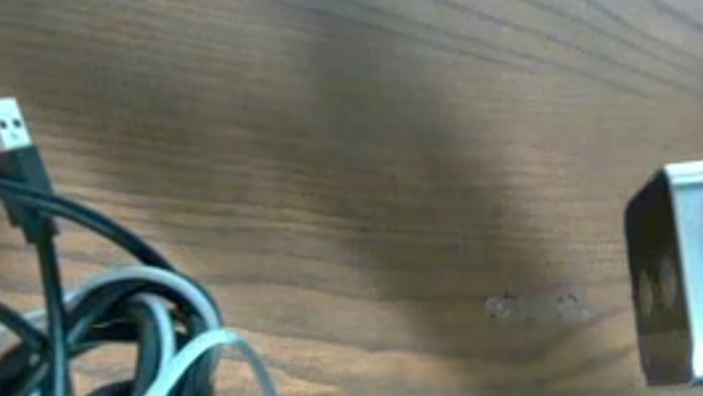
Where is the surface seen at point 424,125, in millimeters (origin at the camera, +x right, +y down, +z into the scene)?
(38, -39, 490)

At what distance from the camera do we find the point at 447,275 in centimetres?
47.4

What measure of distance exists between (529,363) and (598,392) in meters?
0.057

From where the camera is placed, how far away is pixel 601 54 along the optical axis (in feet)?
1.938

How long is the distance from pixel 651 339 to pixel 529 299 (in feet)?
1.087

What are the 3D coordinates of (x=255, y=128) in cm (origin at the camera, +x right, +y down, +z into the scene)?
(-4.9, -3.4, 42.6)

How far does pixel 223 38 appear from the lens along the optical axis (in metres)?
0.428

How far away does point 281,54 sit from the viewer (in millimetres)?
446

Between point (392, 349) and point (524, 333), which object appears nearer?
point (392, 349)

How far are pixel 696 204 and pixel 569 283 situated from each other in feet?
1.234

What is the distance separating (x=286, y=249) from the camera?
0.420 m

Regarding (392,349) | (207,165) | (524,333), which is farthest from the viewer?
(524,333)

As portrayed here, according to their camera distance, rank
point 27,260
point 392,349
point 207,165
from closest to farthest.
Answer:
point 27,260 < point 207,165 < point 392,349

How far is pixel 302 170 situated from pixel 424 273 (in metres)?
0.088

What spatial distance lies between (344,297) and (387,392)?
5.3 cm

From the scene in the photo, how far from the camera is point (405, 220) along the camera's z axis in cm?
46.6

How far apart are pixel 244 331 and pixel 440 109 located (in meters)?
0.180

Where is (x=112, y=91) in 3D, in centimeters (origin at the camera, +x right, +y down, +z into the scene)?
(-10.9, -4.8, 38.8)

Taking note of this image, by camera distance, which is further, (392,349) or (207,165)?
(392,349)

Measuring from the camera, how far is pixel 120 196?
378mm

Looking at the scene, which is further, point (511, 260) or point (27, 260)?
point (511, 260)

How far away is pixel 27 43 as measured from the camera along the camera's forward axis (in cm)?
37.0

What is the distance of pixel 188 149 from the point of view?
0.403 metres
